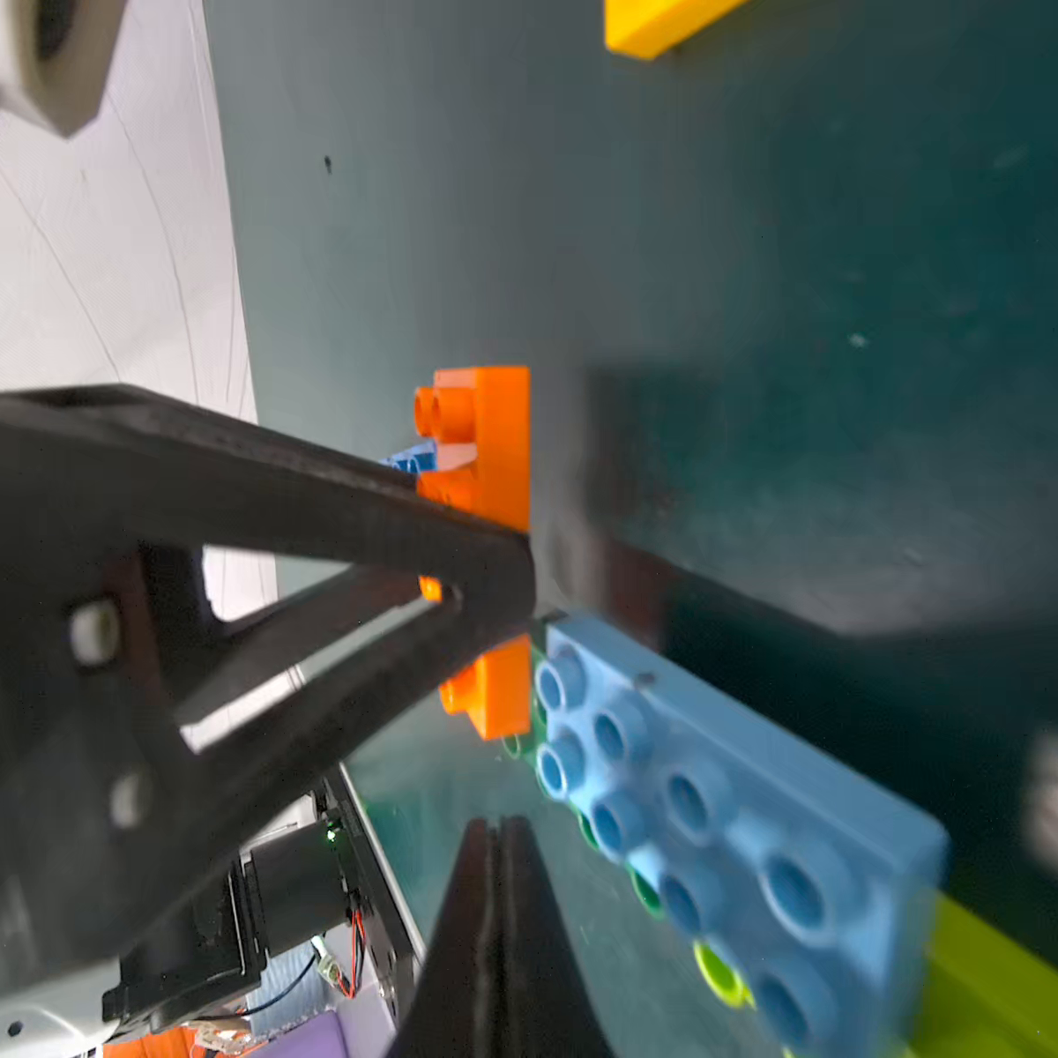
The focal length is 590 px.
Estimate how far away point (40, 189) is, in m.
0.476
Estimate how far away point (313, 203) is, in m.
0.282
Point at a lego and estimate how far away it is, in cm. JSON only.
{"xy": [790, 865], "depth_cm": 7.1}
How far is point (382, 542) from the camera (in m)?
0.088
